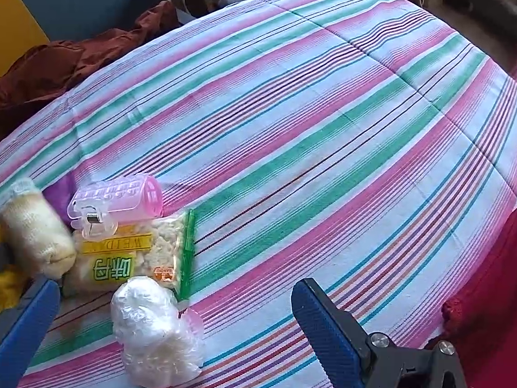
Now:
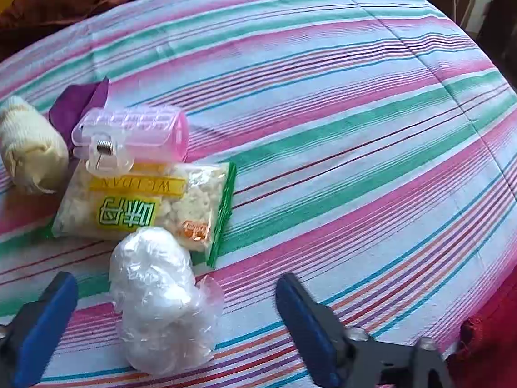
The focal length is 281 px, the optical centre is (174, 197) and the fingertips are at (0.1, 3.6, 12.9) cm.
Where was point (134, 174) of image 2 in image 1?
[114, 237]
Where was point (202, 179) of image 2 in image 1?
[164, 231]
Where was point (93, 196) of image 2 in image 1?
[88, 259]
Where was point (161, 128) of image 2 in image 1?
[134, 193]
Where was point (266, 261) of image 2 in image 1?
[237, 288]
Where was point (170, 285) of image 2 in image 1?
[154, 319]
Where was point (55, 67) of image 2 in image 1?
[46, 145]
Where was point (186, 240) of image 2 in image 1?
[160, 282]
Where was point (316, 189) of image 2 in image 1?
[275, 218]
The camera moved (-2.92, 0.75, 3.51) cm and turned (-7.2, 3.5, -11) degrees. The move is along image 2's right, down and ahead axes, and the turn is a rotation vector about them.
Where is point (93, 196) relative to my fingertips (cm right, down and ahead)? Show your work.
Same point in image 1: (88, 259)
Lens distortion: too large to triangulate
Depth by eye: about 15.7 cm
Right of the camera: about -4.7 cm
Down from the camera: about -0.1 cm
Offset = (right, down, depth) - fingertips = (-4.7, -0.1, 15.7) - (0.1, 3.6, 12.9) = (-4.8, -3.7, 2.8) cm
Between the fingers? no
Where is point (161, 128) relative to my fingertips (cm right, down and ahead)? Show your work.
Same point in image 1: (134, 193)
Lens distortion: small
Without the rotation = (134, 193) rotated by (7.2, -3.5, 11) degrees = (121, 148)
Shift in x = 121 - 161 = -40 px
Pixels from centre = 121 - 174 = -53 px
Depth = (focal length * move right - pixels from centre * move ahead) / shift = (281 * (-2.92) - (-53) * 3.51) / (-40) = (-820.52 - (-186.03)) / (-40) = -634.49 / (-40) = 15.9 cm
Right of the camera = (x - centre x) * depth / focal length = (161 - 174) * 15.9 / 281 = -0.7 cm
Down from the camera = (y - centre y) * depth / focal length = (128 - 197) * 15.9 / 281 = -3.9 cm
Offset = (right, down, depth) - fingertips = (-0.7, -3.9, 15.9) - (0.1, 3.6, 12.9) = (-0.8, -7.5, 3.0) cm
Between the fingers? no
